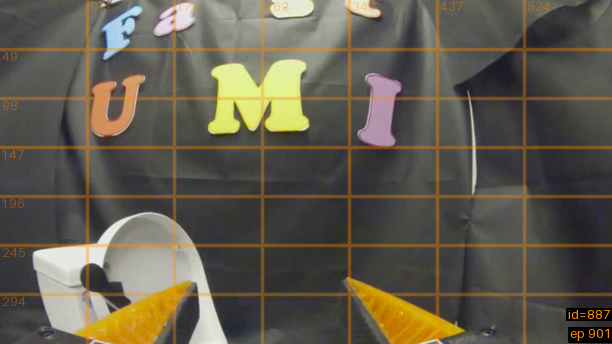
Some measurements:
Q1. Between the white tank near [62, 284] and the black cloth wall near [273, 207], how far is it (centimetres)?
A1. 82.5

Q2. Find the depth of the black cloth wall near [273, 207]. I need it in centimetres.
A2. 104.6

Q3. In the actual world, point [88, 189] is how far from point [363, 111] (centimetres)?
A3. 129.8

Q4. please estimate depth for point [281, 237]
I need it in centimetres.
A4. 104.4

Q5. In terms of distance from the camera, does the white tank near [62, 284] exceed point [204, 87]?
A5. nope

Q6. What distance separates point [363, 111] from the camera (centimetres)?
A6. 103.2

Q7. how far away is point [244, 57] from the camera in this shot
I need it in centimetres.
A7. 107.2

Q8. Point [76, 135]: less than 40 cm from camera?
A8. nope

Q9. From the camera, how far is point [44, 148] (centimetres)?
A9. 85.6

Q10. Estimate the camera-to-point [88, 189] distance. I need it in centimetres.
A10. 101.8

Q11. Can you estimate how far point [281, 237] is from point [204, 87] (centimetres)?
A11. 77.9

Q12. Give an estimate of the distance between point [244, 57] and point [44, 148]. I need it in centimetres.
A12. 107.6

